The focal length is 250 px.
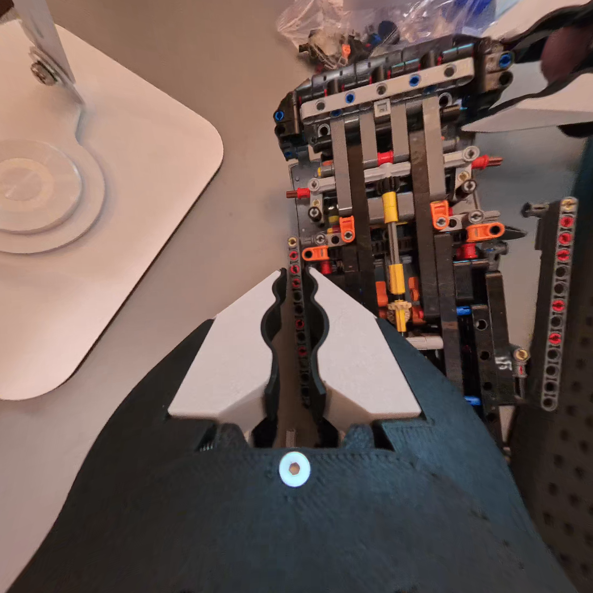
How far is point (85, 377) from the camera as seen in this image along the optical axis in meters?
0.157

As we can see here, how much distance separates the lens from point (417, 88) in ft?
0.414

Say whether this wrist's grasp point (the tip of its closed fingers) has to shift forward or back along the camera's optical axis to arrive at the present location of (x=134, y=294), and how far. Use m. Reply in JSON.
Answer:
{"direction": "forward", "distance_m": 0.018}

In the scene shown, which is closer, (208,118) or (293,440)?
(293,440)

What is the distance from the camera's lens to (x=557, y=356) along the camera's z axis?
12.2cm

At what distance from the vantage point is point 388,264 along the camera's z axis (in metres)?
0.140

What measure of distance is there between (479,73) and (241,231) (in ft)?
0.531

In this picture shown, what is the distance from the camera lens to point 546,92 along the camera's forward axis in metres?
0.129

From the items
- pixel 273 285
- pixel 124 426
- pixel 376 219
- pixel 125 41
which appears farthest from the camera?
pixel 125 41

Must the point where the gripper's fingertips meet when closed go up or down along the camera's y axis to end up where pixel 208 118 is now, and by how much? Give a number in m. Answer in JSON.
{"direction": "up", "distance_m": 0.126}

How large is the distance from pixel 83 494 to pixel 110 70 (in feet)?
0.863

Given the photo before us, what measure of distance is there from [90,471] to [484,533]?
0.248 ft

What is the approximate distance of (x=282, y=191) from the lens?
204 millimetres

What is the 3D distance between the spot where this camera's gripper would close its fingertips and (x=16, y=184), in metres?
0.181

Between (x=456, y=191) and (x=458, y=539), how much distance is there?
145 mm

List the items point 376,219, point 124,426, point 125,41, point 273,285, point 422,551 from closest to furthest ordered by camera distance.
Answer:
1. point 422,551
2. point 124,426
3. point 273,285
4. point 376,219
5. point 125,41

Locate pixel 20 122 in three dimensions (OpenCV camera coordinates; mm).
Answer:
(-182, -114, 163)

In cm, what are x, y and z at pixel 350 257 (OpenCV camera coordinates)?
(3.1, -2.2, 14.0)

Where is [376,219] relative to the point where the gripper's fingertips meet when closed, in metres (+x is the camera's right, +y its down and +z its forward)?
(0.044, -0.027, -0.015)

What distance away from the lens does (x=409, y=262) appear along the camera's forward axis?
0.142 m

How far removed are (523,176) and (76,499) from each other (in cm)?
39.5

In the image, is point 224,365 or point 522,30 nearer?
point 224,365

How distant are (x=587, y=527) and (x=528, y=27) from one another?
34.6 cm

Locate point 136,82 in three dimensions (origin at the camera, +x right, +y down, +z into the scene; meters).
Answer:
(-0.120, -0.160, 0.186)

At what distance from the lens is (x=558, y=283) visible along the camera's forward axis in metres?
0.122

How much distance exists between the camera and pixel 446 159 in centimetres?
13.0
